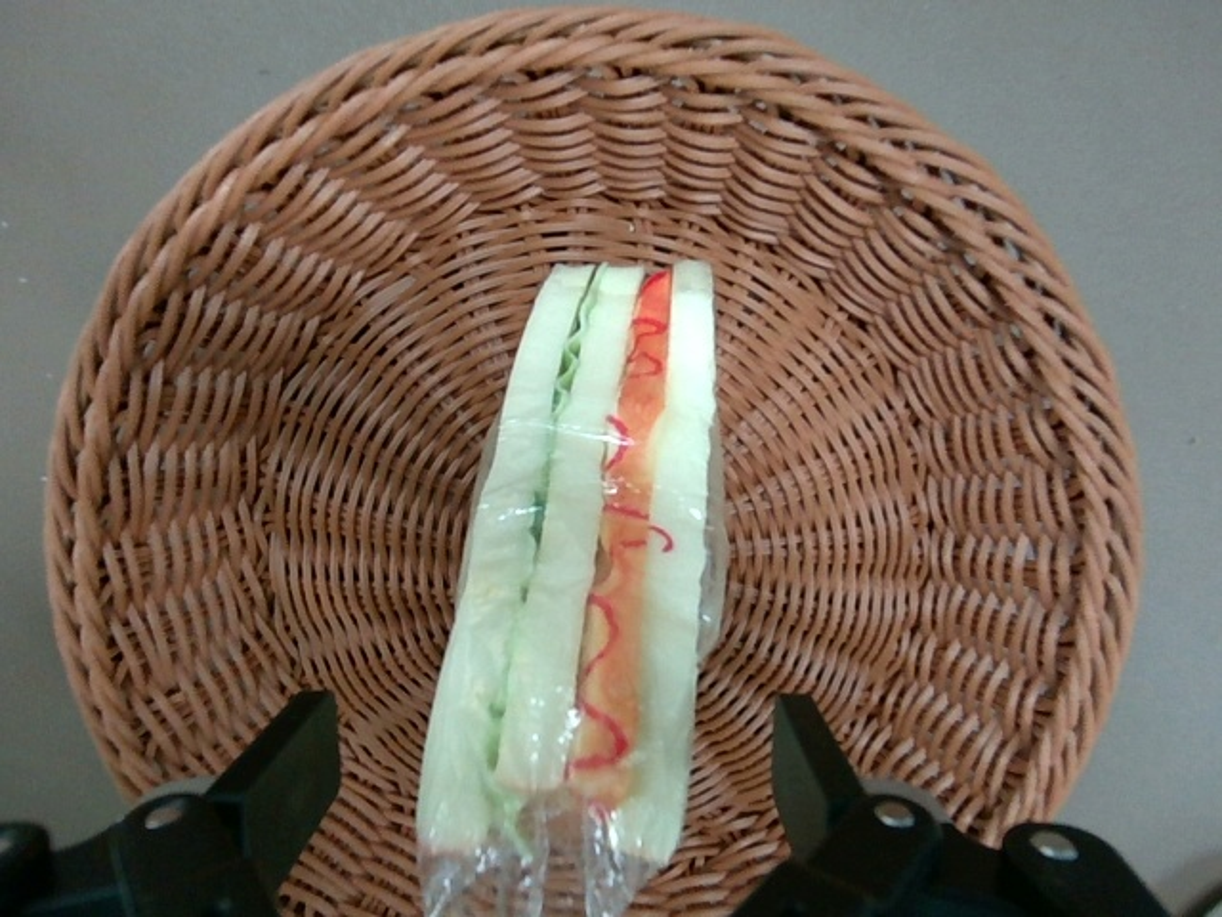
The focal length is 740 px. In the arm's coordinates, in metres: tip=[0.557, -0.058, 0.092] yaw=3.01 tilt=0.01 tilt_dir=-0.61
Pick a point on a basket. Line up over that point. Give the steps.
Basket: pixel (281, 400)
Where the gripper would land: (561, 705)
Gap right in the picture ~ -0.093 m
Gap up in the picture ~ 0.062 m
Picture right, in the arm's axes = (cos(yaw), sin(yaw)) = (cos(3.01), sin(3.01)) = (-0.991, 0.131)
Picture up, in the arm's axes = (-sin(yaw), cos(yaw)) = (-0.131, -0.991)
Move = gap right * picture right + gap up * picture up = -0.093 * (-0.991, 0.131) + 0.062 * (-0.131, -0.991) = (0.084, -0.074) m
New position = tip + move = (0.557, -0.058) + (0.084, -0.074) = (0.641, -0.132) m
Length of the move = sqrt(0.084**2 + (-0.074)**2) = 0.112 m
Lined up already (within 0.02 m)? 0.112 >= 0.02, so no
